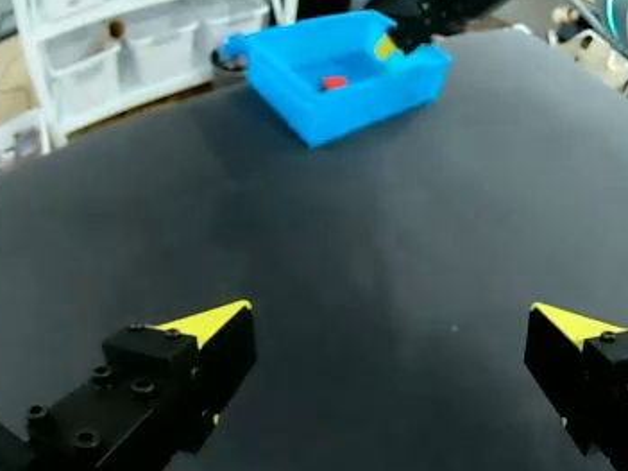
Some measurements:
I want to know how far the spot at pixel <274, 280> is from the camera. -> About 318mm.
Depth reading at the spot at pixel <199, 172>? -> About 379mm.
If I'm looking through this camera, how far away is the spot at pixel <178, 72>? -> About 1415mm.
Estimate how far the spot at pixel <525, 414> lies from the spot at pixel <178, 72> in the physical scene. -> About 1606mm.
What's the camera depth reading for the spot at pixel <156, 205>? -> About 351mm.
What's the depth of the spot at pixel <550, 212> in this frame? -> About 384mm.
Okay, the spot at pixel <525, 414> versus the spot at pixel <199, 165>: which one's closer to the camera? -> The spot at pixel <525, 414>.
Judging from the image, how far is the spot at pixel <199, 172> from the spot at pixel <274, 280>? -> About 145mm.
